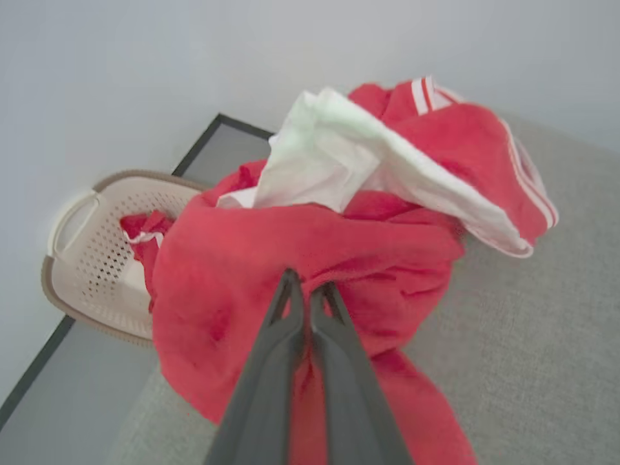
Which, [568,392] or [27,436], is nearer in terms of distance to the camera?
[568,392]

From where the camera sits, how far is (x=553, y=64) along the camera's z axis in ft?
1.064

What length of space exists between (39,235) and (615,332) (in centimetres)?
63.5

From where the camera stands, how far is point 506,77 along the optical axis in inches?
14.04

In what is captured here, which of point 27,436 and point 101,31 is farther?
point 27,436

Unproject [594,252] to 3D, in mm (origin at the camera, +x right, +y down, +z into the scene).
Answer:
(206, 15, 221)

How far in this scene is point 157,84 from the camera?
1.670ft

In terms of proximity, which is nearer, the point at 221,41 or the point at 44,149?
the point at 44,149

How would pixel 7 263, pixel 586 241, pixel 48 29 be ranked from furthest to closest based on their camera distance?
pixel 7 263
pixel 48 29
pixel 586 241

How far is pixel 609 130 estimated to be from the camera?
1.165ft

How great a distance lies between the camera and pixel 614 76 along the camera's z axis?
0.307 metres

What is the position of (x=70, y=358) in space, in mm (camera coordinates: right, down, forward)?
(-416, 220, 540)

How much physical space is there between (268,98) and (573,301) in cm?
53.6

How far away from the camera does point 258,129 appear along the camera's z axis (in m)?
0.691

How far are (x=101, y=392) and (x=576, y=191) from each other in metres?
0.696

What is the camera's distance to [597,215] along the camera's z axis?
0.772 feet

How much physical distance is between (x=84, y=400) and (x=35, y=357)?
115 millimetres

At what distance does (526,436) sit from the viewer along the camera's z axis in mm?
179

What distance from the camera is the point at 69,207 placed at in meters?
0.464

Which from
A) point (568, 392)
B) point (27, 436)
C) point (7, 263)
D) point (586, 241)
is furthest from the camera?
point (27, 436)

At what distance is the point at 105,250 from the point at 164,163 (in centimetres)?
19.3

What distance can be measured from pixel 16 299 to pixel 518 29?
729 mm

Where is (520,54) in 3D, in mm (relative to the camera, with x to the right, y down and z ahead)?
(229, -194, 330)
